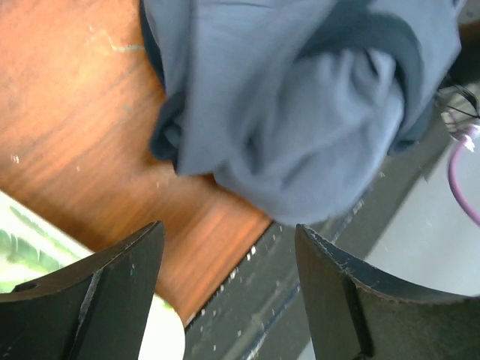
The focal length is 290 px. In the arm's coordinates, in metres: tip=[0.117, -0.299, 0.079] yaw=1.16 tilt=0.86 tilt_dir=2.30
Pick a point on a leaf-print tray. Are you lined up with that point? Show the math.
Leaf-print tray: pixel (35, 249)
Spot straight below the gripper: (190, 209)
Offset right in the image ≈ -0.093 m
Offset up in the image ≈ -0.015 m
Image right, in the arm's axes = (cos(yaw), sin(yaw)) = (cos(1.16), sin(1.16)) = (0.399, 0.917)
Image up, in the arm's axes = (-sin(yaw), cos(yaw)) = (-0.917, 0.399)
Move = offset right × image right + offset up × image up = -0.093 × (0.399, 0.917) + (-0.015) × (-0.917, 0.399) = (-0.023, -0.091) m
New position = tip + move = (0.117, -0.299) + (-0.023, -0.091) = (0.094, -0.390) m
Length of the move = √((-0.023)² + (-0.091)²) = 0.094 m
Lined up (within 0.02 m)? 0.094 ≥ 0.02, so no
